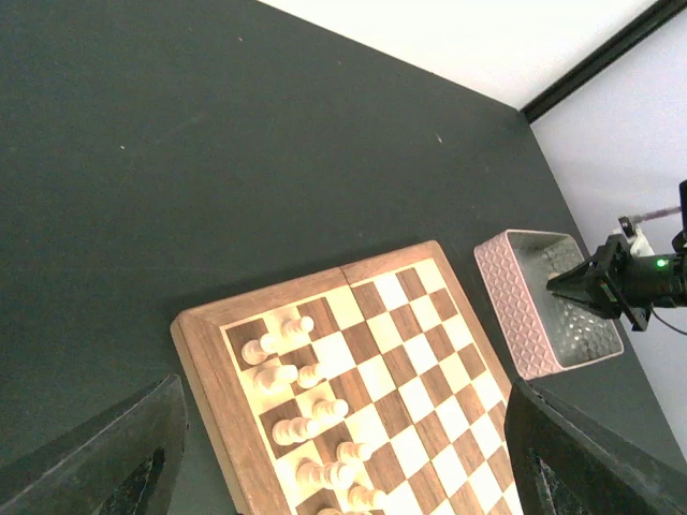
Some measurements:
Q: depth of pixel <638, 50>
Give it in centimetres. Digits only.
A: 71.7
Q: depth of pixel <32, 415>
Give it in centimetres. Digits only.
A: 23.2
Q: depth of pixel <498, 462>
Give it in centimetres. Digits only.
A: 37.1
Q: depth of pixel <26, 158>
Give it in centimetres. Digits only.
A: 28.6
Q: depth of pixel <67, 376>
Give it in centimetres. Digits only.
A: 24.7
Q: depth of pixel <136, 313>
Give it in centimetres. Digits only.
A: 28.3
